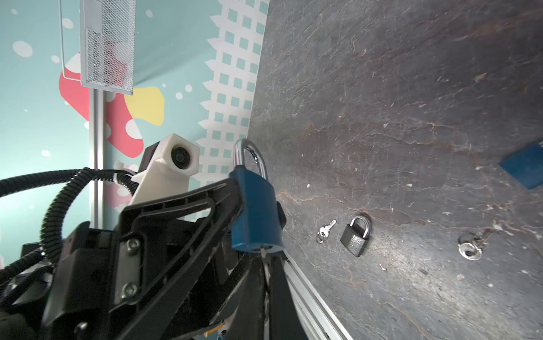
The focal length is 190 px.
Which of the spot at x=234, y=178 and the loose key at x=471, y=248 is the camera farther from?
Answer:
Farther: the loose key at x=471, y=248
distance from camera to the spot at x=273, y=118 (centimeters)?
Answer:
The depth is 50.6 cm.
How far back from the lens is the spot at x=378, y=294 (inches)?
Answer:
I'd estimate 9.6 in.
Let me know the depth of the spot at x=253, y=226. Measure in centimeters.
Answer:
8.7 cm, roughly.
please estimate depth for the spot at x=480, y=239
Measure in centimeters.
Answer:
17.0 cm.
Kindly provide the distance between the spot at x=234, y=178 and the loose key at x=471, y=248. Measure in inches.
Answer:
It's about 9.0 in.
